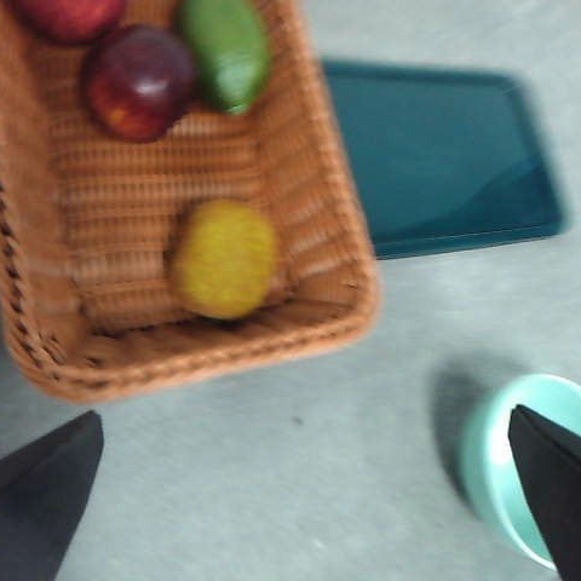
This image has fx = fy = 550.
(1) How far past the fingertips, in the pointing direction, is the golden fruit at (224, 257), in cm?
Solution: 18.2 centimetres
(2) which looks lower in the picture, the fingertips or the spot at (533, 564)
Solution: the spot at (533, 564)
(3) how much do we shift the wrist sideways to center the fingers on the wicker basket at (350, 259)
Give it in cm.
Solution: 2.4 centimetres right
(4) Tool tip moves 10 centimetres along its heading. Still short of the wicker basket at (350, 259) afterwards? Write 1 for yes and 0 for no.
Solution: 1
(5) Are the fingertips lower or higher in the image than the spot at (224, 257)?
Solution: lower
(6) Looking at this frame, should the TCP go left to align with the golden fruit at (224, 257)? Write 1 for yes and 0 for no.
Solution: 1
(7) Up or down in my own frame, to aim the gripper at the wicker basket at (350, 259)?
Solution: down
